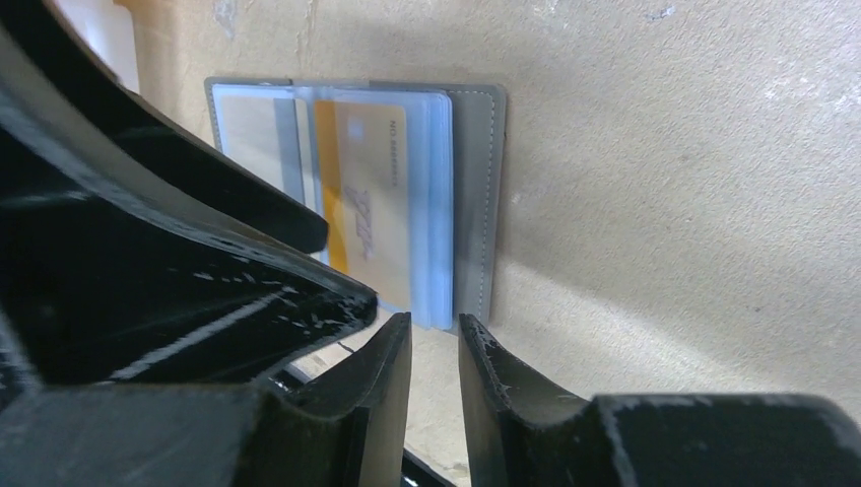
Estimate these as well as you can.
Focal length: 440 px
Input: How far does the yellow card at pixel (x=362, y=161) sit to either side of the jaws? (Unit: cm) Use a full sentence.
Output: Measured sideways from the fingers, the position of the yellow card at pixel (x=362, y=161) is 2.9 centimeters to the left.
Input: Distance between end-effector fingertips and the grey cover at pixel (x=476, y=98)? (Unit: cm) Use a full sentence.
Output: Measured at the fingertips, my distance to the grey cover at pixel (x=476, y=98) is 8.6 centimeters.
Input: Would the gripper still be short of the yellow card at pixel (x=362, y=161) after advancing 10 centimeters in the direction it points? Answer yes or no.
Output: No.
